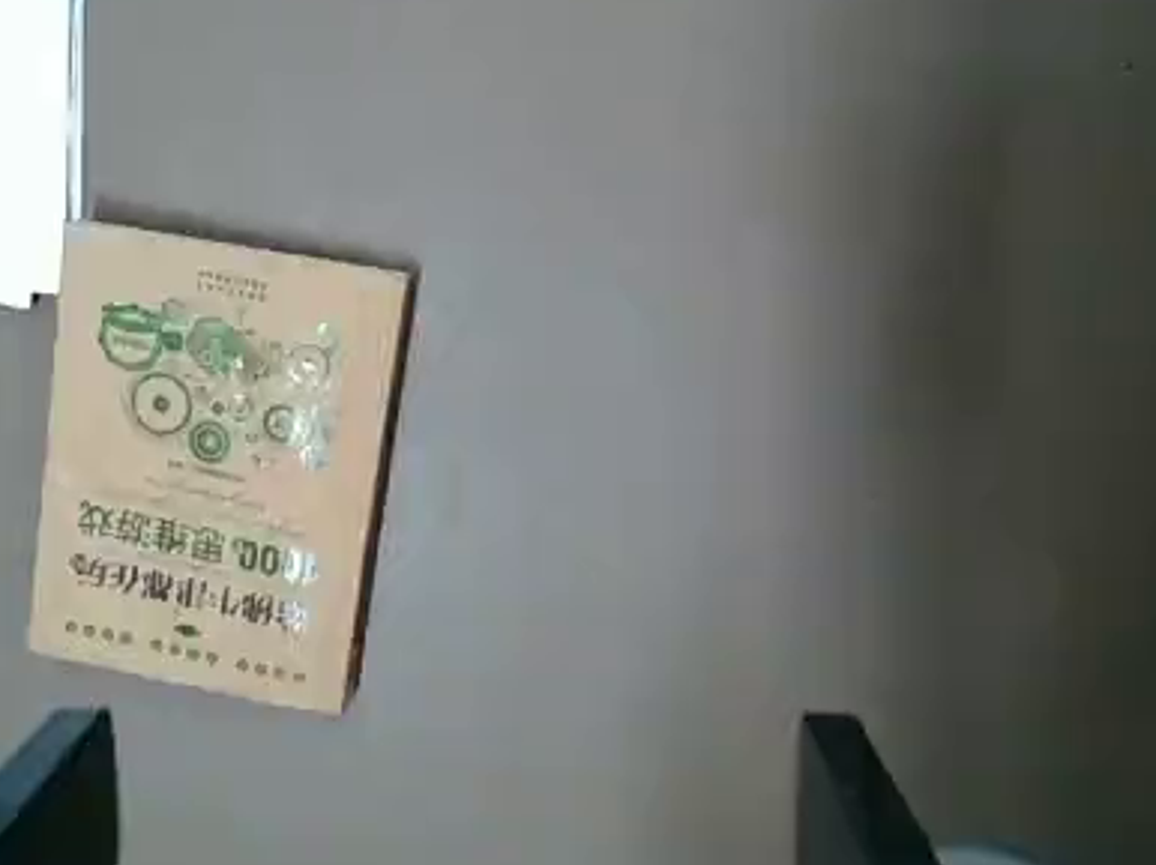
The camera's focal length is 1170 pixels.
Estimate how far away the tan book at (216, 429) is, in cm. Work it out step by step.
Actual size ~ 23.5 cm
Edge pixels: (179, 683), (245, 239)
Size in pixels = sqrt((245 - 179)**2 + (683 - 239)**2) = 449 px
Distance = focal length * actual size / size in pixels = 1170 * 23.5 / 449 = 61.2 cm
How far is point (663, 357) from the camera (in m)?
0.567
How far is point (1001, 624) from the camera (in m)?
0.574
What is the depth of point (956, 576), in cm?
57.2
